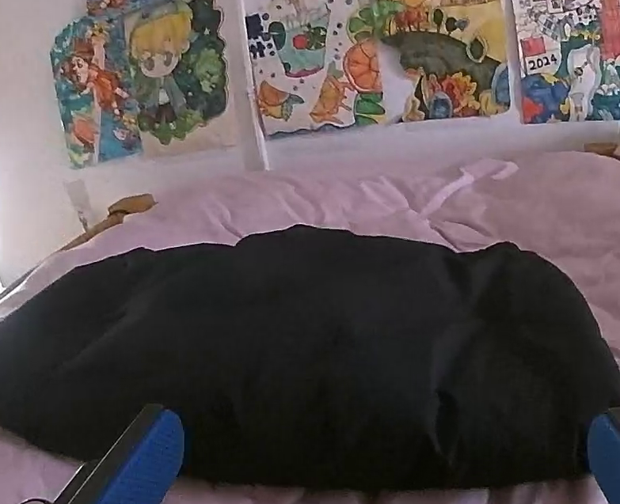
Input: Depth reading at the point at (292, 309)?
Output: 288 mm
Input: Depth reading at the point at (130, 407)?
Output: 275 mm
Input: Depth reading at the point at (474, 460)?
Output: 210 mm
